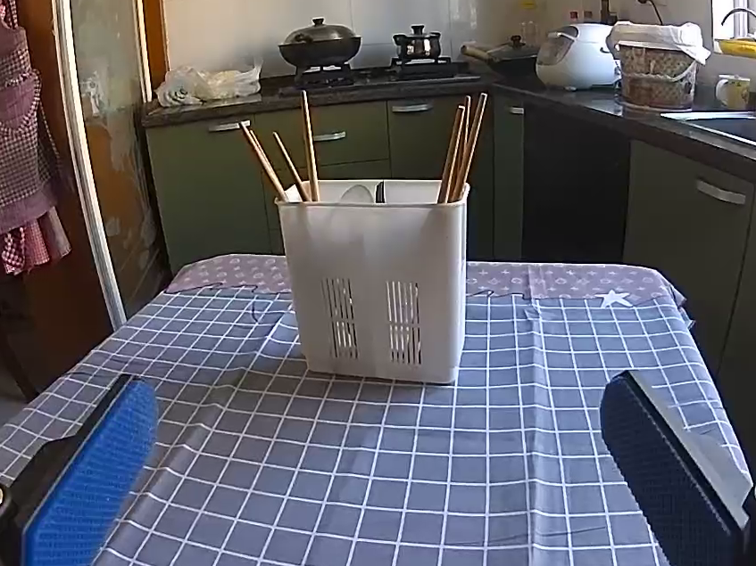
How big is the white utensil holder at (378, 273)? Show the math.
Physical size ≈ 16.4 cm
Edge pixels: (369, 376), (372, 180)
Size in pixels = √((372 - 369)² + (376 - 180)²) = 196 px
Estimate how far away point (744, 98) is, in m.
1.213
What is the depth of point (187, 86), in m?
2.002
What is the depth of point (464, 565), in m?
0.270
